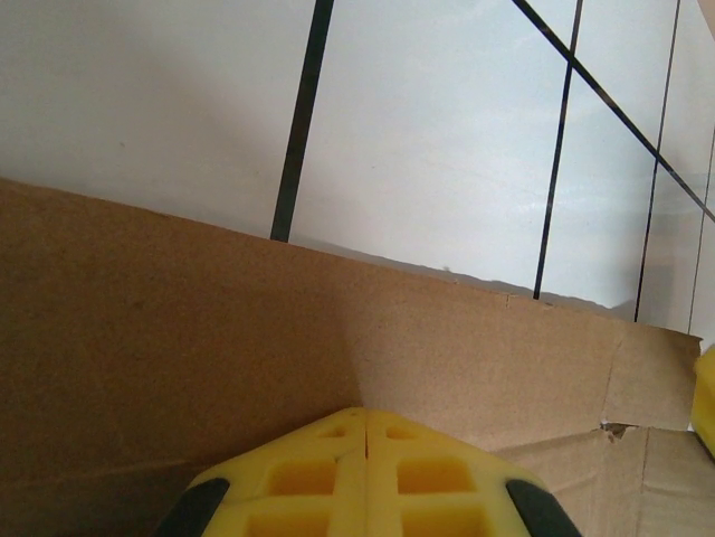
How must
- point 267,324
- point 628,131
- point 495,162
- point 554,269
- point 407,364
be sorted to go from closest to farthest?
point 267,324 < point 407,364 < point 495,162 < point 554,269 < point 628,131

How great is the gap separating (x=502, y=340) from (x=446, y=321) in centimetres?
2.8

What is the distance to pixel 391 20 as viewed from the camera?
99 millimetres

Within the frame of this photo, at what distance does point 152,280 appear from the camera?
0.068m

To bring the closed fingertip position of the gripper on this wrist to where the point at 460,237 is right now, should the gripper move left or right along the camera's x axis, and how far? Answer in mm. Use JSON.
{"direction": "right", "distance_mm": 27}

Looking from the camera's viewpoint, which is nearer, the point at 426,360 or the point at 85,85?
the point at 85,85

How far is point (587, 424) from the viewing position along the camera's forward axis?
0.177 m

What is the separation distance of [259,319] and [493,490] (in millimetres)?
46

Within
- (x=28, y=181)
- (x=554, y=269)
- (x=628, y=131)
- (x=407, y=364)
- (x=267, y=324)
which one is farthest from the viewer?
(x=628, y=131)

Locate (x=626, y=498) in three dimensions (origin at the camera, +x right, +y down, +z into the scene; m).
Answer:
(0.136, 0.114, 0.219)

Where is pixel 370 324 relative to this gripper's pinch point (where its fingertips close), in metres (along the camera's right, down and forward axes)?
(0.002, -0.022, 0.003)

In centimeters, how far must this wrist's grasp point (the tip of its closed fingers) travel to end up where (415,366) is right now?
2.2

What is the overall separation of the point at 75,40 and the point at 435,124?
0.254ft

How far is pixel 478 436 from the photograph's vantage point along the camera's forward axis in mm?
127

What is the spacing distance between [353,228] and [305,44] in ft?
0.124

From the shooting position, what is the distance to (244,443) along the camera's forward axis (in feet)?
0.262

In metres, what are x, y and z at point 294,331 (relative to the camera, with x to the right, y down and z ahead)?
(-0.012, 0.012, 0.084)

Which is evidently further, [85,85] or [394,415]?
[394,415]

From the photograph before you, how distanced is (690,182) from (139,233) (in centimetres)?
30.4

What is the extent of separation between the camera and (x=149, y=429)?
0.069m

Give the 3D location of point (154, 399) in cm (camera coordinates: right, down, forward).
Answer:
(-3.2, 2.0, 7.0)

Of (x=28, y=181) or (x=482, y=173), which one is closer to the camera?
(x=28, y=181)

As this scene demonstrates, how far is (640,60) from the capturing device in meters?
0.195

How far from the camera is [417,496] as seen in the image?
0.061 metres

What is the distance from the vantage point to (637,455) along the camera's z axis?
0.724 feet

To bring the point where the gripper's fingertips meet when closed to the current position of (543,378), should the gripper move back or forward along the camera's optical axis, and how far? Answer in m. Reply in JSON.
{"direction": "forward", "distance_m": 0.056}
